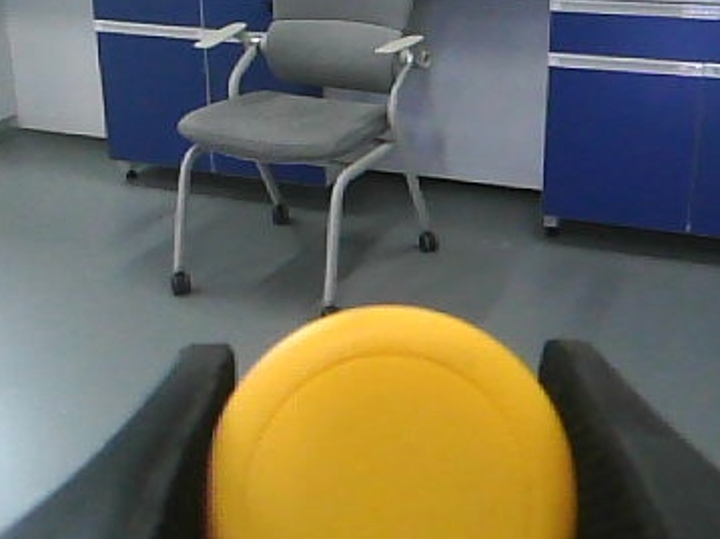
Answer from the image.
Along the camera's viewing axis, the surface at (544,223) is 2.81 m out.
The surface at (640,25) sits 2.46 m from the camera.
The surface at (676,13) has a depth from the camera of 2.42 m.
The direct distance between the surface at (640,25) and the surface at (544,223) works out to 0.63 m.
Along the camera's viewing axis, the surface at (634,47) is 2.49 m out.
In camera coordinates, the surface at (620,335) has a depth of 2.31 m.
The straight-line distance between the surface at (364,393) and the surface at (634,47) is 2.56 m.
From the camera's viewpoint, the farther of the surface at (175,77) and the surface at (364,393) is the surface at (175,77).
